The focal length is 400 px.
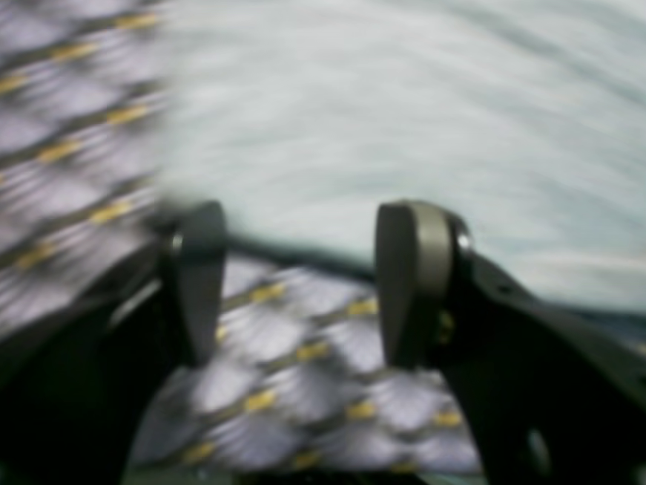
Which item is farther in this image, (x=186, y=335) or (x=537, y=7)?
(x=537, y=7)

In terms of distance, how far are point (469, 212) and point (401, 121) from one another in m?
0.05

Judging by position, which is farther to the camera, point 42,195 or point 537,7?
point 537,7

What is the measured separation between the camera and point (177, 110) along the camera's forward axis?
0.15 m

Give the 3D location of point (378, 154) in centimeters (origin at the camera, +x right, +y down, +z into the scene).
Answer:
(2.3, -3.7, 17.1)

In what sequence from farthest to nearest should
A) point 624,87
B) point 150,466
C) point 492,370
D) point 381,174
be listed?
point 624,87 > point 381,174 > point 150,466 > point 492,370

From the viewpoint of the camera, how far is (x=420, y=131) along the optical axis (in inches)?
7.08

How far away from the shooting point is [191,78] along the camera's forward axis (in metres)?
0.15

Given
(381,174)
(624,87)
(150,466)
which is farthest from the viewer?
(624,87)

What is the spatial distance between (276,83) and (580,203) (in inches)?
6.09

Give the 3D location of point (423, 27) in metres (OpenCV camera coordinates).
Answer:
(0.046, -0.099, 0.191)

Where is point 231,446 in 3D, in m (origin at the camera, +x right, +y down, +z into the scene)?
(-0.032, 0.070, 0.135)

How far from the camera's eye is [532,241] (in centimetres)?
18.8

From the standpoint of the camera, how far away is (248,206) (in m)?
0.15

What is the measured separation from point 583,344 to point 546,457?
0.02 m

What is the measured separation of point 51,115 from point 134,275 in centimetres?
9.4

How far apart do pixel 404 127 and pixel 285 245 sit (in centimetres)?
7.6

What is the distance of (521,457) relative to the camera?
2.89 inches

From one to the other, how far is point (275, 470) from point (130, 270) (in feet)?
0.32

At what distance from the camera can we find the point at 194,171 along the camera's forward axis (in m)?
0.14

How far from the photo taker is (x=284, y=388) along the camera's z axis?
14.5cm

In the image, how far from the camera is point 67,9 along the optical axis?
0.14m

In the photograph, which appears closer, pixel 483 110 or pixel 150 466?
pixel 150 466
